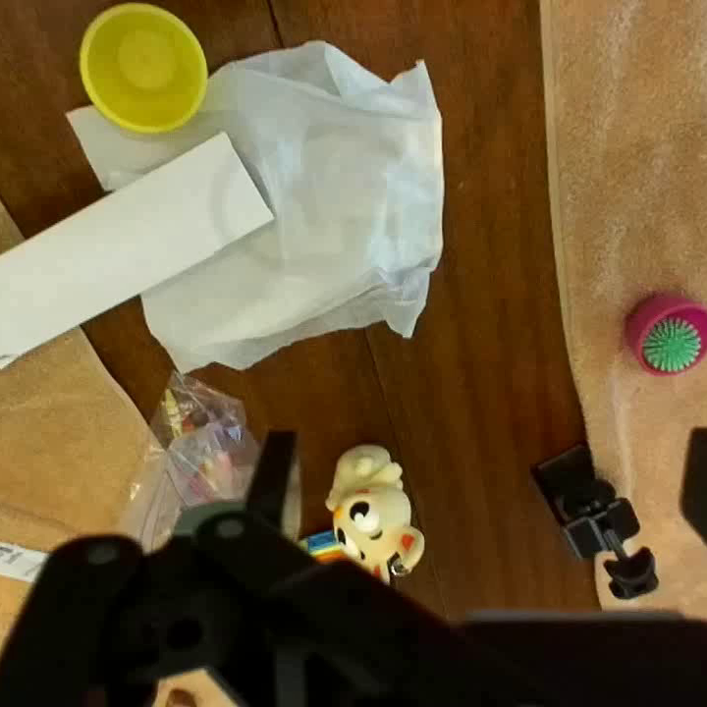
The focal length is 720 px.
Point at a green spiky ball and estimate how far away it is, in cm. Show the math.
Position in the image: (672, 345)
Endpoints: (657, 369), (687, 322)
Apparent span = √((687 - 657)² + (369 - 322)²) = 56 px
True span ≈ 3.9 cm
Depth = focal length · true span / apparent span = 720 · 3.9 / 56 = 50.1 cm
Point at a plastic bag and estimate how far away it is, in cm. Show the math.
Position in the image: (336, 131)
Endpoints: (239, 61), (314, 335)
Apparent span = √((314 - 239)² + (335 - 61)²) = 284 px
True span ≈ 17.5 cm
Depth = focal length · true span / apparent span = 720 · 17.5 / 284 = 44.4 cm
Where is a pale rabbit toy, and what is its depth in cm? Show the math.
Position in the image: (383, 543)
Endpoints: (351, 448), (392, 574)
Apparent span = √((392 - 351)² + (574 - 448)²) = 133 px
True span ≈ 9.5 cm
Depth = focal length · true span / apparent span = 720 · 9.5 / 133 = 51.4 cm
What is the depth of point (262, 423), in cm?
52.4
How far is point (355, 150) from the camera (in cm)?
42.0
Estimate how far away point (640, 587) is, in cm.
50.8
